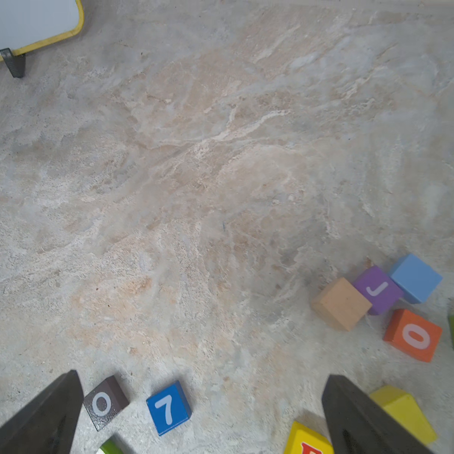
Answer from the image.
Question: Name the horizontal side of the gripper, as seen in the picture, where the plain yellow cube @ [399, 404] is.
Answer: right

Question: gripper left or right of the block @ [341, 306]?
Answer: left

Question: Which way, up or down in the image, would the plain yellow cube @ [399, 404] have to slide to end up at the block @ [341, 306]?
Answer: up

Question: Can you tell me whether moving the gripper 7.1 in forward would leave its fingertips short of the block @ [341, 306]?
Answer: no

